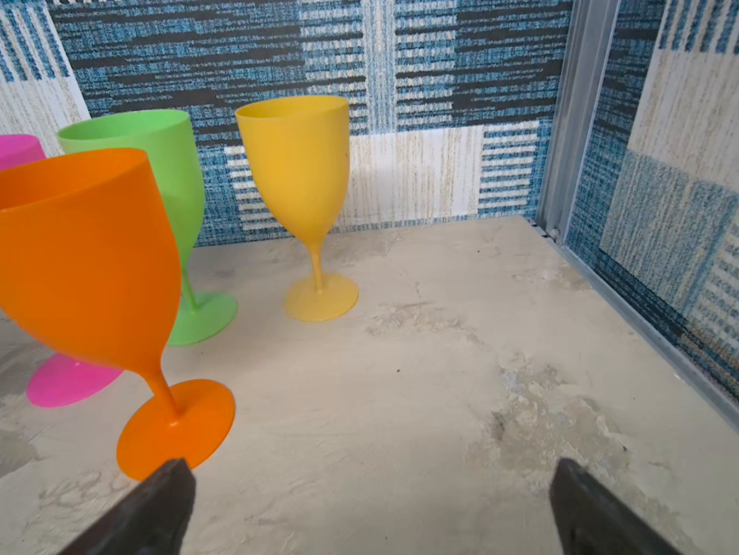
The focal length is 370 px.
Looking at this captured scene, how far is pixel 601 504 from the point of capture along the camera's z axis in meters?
0.077

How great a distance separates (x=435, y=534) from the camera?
195 millimetres

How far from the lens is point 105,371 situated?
0.303 metres

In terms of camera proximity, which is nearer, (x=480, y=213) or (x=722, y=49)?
(x=722, y=49)

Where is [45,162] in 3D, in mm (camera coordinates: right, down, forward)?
(-172, -57, 196)

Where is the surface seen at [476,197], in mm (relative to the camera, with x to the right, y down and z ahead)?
(148, -102, 507)

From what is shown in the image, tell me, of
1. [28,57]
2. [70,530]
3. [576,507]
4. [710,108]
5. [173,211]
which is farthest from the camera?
[28,57]

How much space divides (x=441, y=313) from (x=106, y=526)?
29.1 centimetres

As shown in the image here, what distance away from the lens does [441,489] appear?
214 millimetres

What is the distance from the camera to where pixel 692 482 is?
209mm

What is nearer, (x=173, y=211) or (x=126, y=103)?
(x=173, y=211)

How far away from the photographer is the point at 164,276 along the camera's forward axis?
0.629 feet

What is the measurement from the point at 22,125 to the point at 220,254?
25.9cm

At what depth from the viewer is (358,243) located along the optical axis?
0.453 m

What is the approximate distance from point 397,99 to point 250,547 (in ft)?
1.397

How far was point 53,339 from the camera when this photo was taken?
171 mm

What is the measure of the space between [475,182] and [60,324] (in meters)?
0.456

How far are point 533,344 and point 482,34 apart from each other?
328 mm

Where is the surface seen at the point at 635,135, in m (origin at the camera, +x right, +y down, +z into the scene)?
(0.268, -0.133, 0.370)

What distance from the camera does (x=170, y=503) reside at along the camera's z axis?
0.285ft

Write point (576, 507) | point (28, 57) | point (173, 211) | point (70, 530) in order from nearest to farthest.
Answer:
point (576, 507)
point (70, 530)
point (173, 211)
point (28, 57)

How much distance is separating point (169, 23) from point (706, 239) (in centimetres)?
54.6
